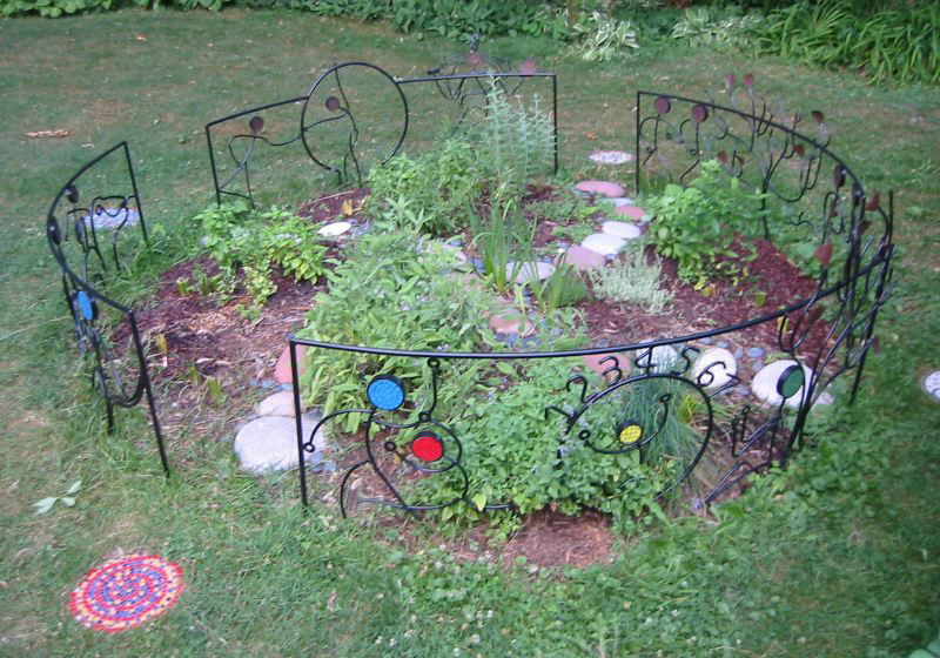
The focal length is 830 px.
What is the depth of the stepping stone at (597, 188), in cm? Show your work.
Edge pixels: (576, 184), (625, 193)
Physical size ≈ 34.7 cm
Size in pixels = √((625 − 576)² + (193 − 184)²) = 50 px
Depth = focal length × physical size ÷ size in pixels = 830 × 34.7 ÷ 50 = 576.0 cm
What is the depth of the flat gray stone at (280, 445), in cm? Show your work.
Edge pixels: (234, 449), (324, 435)
Physical size ≈ 38.2 cm
Size in pixels = √((324 − 234)² + (449 − 435)²) = 91 px
Depth = focal length × physical size ÷ size in pixels = 830 × 38.2 ÷ 91 = 348.4 cm
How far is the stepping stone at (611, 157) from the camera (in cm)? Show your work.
Edge pixels: (588, 157), (633, 157)
Physical size ≈ 34.5 cm
Size in pixels = 633 − 588 = 45 px
Depth = focal length × physical size ÷ size in pixels = 830 × 34.5 ÷ 45 = 636.3 cm
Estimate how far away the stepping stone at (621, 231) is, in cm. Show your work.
Edge pixels: (601, 226), (641, 233)
Physical size ≈ 24.7 cm
Size in pixels = √((641 − 601)² + (233 − 226)²) = 41 px
Depth = focal length × physical size ÷ size in pixels = 830 × 24.7 ÷ 41 = 500.0 cm
